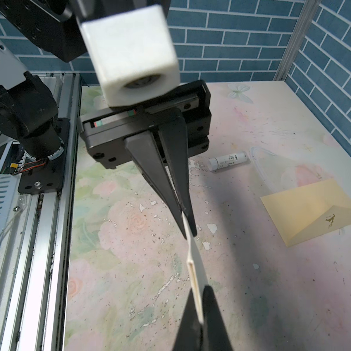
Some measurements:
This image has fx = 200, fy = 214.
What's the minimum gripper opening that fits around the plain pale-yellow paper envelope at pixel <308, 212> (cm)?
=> roughly 11.5 cm
